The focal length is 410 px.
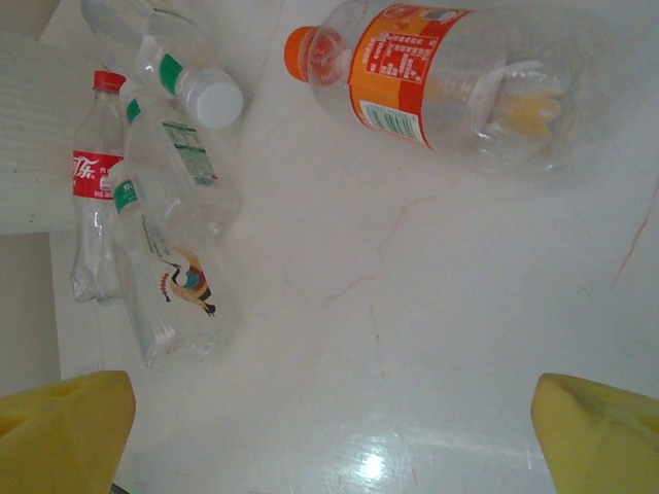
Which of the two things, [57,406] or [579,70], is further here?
[579,70]

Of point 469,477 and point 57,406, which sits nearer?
point 57,406

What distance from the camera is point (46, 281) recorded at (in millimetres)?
723

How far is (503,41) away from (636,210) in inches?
3.35

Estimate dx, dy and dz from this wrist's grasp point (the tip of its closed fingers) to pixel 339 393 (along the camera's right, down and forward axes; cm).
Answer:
(0.6, 6.1, 16.8)

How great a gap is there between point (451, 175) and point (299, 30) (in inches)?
4.58

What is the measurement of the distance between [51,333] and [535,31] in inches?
33.14

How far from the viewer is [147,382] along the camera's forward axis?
0.450 meters

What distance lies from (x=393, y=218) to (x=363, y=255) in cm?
3.0

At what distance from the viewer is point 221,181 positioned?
31.5 centimetres

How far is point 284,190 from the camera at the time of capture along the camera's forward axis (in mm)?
290

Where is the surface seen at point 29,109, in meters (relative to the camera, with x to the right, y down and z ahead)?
(-0.295, -0.136, 0.396)

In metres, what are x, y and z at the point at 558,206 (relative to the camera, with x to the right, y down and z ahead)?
(0.100, -0.018, 0.174)

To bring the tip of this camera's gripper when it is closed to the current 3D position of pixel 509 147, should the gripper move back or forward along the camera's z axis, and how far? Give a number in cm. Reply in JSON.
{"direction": "forward", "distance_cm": 4.8}

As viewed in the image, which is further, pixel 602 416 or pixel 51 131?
pixel 51 131

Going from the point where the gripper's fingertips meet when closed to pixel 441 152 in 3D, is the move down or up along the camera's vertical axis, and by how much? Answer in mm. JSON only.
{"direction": "up", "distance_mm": 72}

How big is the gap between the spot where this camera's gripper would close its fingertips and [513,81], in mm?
114

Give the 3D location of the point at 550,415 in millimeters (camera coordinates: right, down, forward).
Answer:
(49, 37, 88)

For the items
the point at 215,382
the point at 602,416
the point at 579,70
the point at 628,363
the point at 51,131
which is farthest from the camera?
the point at 51,131

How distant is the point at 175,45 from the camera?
0.304 metres

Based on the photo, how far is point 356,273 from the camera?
249mm

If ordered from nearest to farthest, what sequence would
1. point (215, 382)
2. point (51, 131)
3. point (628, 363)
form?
point (628, 363) < point (215, 382) < point (51, 131)

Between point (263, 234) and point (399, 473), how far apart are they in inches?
7.22

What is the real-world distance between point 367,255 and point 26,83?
15.61 inches

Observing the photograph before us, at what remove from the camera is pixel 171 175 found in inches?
11.68

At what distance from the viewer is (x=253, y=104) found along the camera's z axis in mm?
309

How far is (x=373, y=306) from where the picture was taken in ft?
0.791
